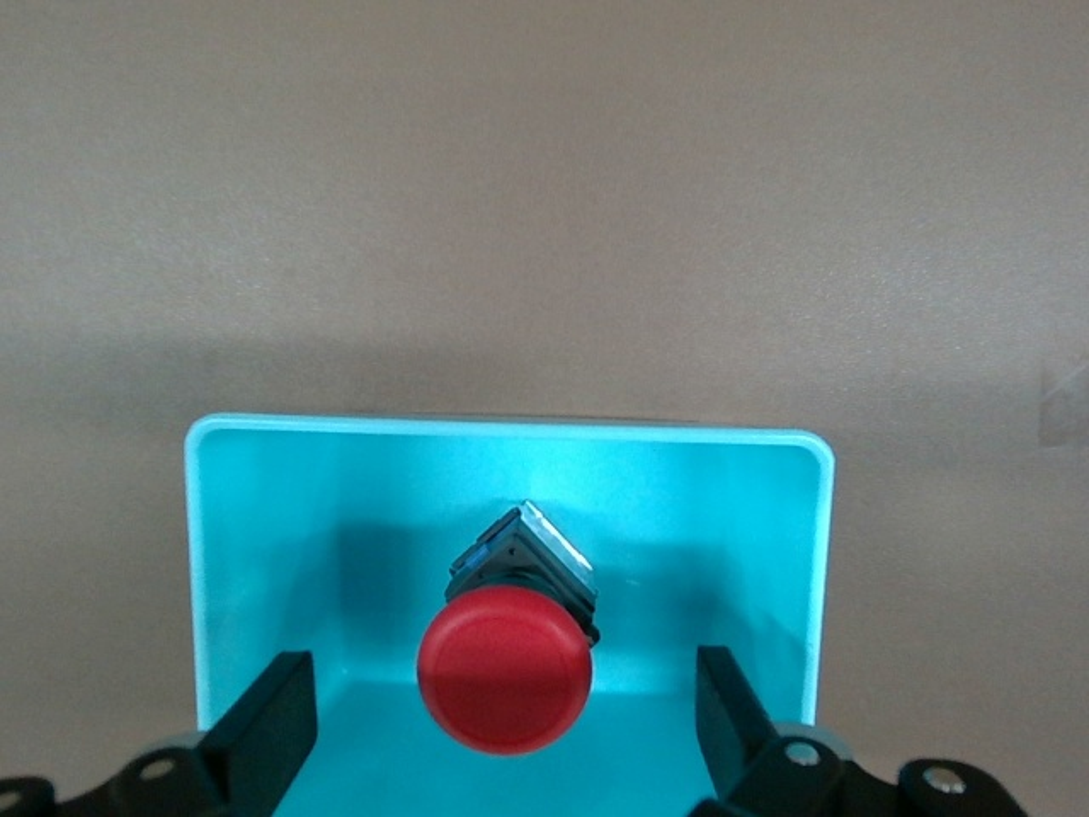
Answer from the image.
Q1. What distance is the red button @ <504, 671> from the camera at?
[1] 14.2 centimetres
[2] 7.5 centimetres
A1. 1

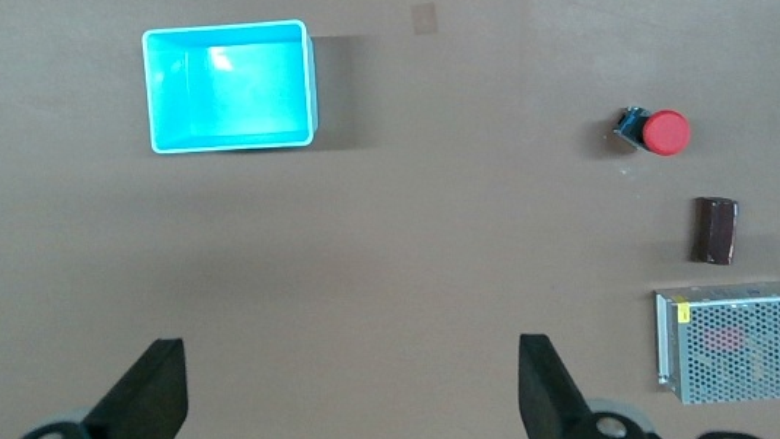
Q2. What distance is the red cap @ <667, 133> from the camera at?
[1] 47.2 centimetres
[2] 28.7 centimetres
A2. 1

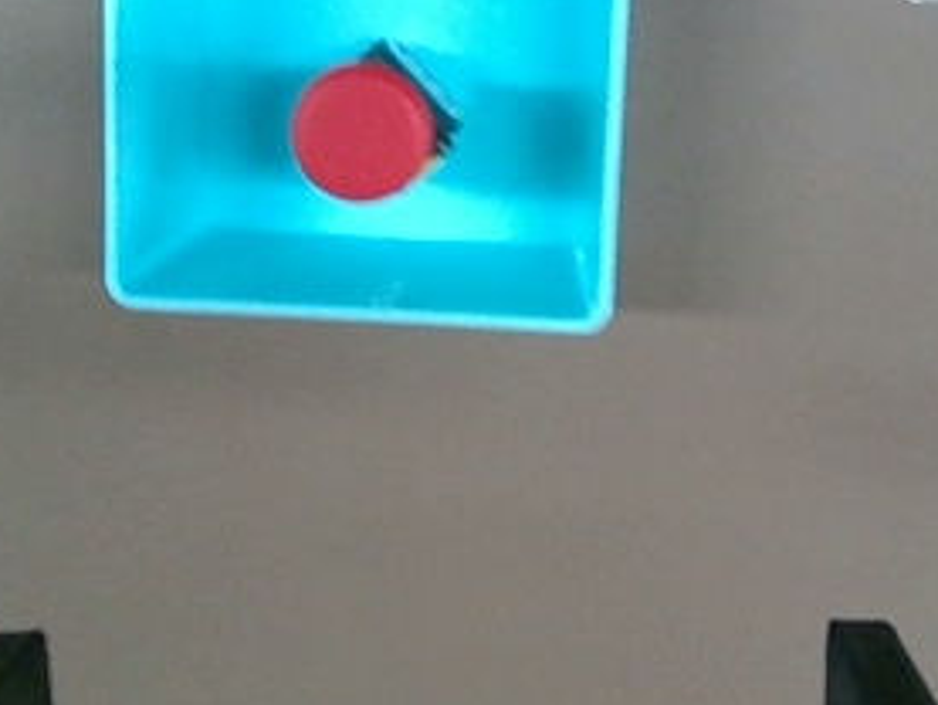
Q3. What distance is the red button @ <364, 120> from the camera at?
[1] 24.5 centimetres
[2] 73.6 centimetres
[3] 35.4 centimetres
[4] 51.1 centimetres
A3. 3

